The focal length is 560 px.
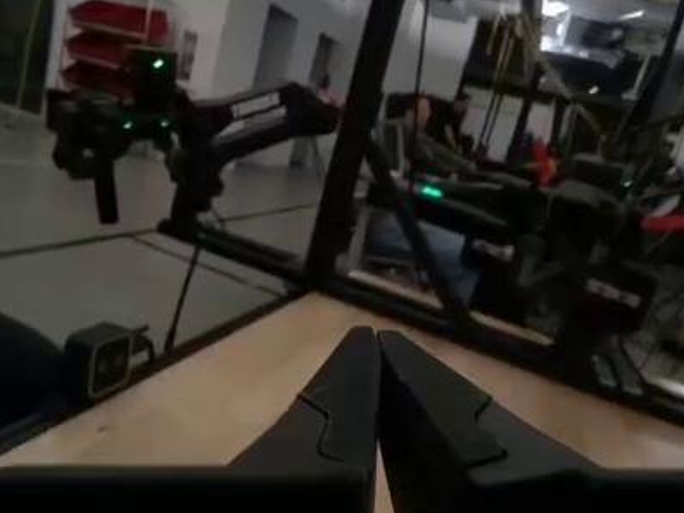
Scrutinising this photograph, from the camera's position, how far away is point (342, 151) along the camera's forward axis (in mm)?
783

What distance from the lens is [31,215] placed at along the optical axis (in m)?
2.964

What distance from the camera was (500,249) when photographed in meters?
0.605

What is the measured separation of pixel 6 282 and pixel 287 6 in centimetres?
361.2

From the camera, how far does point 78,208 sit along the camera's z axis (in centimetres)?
328.1

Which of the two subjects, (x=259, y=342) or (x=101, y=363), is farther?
(x=259, y=342)

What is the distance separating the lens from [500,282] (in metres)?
0.608

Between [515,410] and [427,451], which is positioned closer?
[427,451]

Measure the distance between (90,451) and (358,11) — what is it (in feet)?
17.157

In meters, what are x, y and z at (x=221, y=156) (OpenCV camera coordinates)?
(-0.183, -0.152, 0.847)

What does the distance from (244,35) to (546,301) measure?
4.692m

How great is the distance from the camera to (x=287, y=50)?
16.198 feet

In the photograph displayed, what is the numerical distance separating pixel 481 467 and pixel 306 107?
34.01 inches

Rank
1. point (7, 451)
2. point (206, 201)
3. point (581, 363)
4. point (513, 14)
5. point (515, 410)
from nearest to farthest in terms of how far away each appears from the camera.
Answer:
1. point (7, 451)
2. point (515, 410)
3. point (581, 363)
4. point (206, 201)
5. point (513, 14)

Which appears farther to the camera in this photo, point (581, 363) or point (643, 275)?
point (581, 363)

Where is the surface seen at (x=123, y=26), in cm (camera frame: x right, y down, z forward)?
(-186.2, -195.5, 468.3)

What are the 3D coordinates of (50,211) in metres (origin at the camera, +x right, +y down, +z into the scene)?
(-1.637, -0.252, 3.081)

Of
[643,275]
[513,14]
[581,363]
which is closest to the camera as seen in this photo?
[643,275]

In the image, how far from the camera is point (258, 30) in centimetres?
477.3

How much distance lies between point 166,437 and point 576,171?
1.598 feet

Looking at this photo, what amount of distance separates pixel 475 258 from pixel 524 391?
171mm

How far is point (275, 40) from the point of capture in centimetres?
487.1

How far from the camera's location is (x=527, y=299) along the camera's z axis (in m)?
0.545
